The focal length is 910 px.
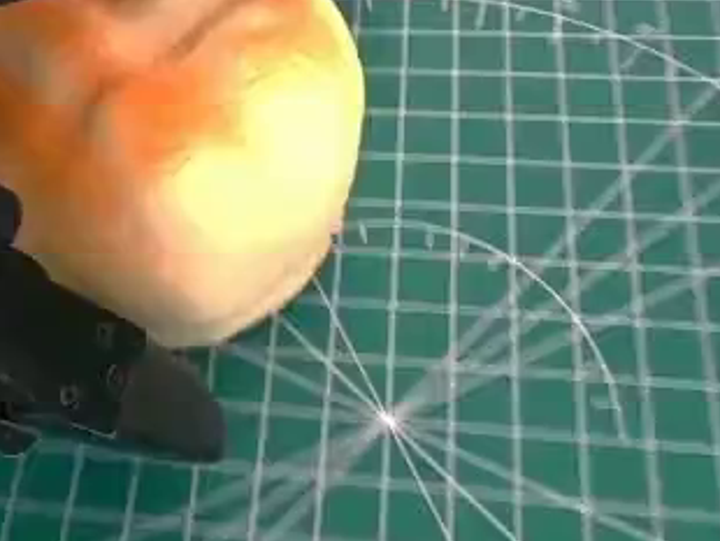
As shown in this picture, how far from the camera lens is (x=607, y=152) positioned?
17.2 centimetres

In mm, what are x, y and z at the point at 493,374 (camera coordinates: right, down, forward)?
(21, 16, 155)

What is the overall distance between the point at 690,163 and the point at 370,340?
66mm

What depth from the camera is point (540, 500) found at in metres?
0.146

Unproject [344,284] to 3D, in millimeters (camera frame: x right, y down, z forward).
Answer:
(-3, 2, 162)

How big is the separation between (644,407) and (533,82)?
0.064 meters

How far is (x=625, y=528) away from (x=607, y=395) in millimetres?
20

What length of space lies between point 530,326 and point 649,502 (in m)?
0.031

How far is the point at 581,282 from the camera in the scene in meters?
0.161

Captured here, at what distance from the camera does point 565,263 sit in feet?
0.533

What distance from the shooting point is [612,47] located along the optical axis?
183 millimetres

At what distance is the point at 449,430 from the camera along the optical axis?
150 mm

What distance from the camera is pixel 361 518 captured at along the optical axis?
14.5 centimetres

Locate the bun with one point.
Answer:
(166, 145)

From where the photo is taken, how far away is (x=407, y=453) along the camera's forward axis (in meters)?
0.149
